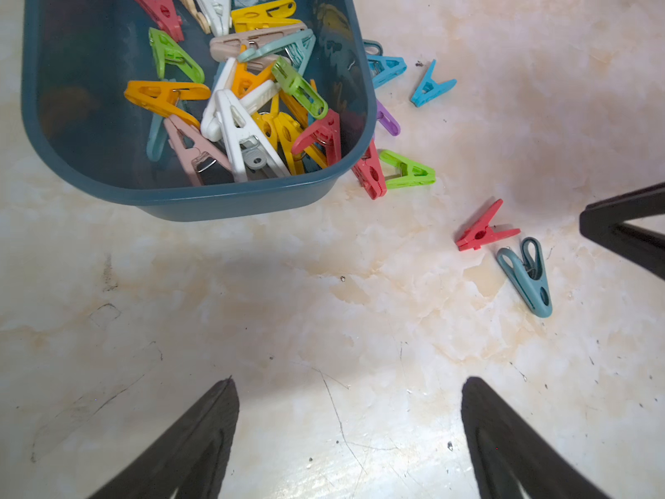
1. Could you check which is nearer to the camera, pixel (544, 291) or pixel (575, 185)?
pixel (544, 291)
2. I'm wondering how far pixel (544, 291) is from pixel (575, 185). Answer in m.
0.119
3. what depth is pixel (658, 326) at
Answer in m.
0.239
